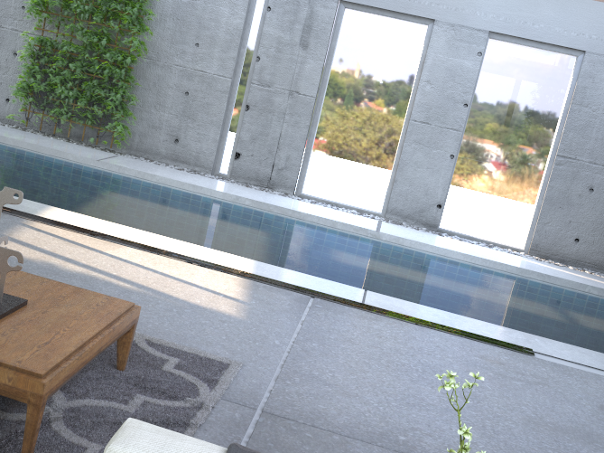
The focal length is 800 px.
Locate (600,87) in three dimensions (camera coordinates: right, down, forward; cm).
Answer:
(346, -162, 946)

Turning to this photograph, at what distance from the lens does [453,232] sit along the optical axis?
32.8 ft

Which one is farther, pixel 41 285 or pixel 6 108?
pixel 6 108

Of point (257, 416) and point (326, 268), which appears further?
point (326, 268)

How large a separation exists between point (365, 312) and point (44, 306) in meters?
2.88

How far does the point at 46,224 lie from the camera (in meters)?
6.18

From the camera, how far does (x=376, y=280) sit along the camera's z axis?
7.14 metres

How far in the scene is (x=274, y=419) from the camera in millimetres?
3788

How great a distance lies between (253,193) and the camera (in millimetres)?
9653

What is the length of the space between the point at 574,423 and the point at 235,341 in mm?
1983

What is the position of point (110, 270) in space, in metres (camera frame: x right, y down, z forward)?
(-1.30, 0.30, 5.39)

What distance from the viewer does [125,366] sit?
393 cm

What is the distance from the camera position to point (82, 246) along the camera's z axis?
5.80 m

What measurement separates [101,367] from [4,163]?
204 inches

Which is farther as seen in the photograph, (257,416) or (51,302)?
(257,416)

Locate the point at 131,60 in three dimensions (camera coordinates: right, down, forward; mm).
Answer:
(-2162, -2106, 9959)

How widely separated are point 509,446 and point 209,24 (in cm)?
716

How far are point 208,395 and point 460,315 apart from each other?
3.34m

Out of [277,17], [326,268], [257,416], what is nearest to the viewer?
[257,416]

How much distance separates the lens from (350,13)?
9.76 meters

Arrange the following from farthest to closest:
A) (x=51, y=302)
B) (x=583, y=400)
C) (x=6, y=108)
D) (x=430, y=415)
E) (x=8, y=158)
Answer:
(x=6, y=108) > (x=8, y=158) > (x=583, y=400) > (x=430, y=415) > (x=51, y=302)

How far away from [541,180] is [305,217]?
115 inches

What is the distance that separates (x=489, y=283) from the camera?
26.7ft
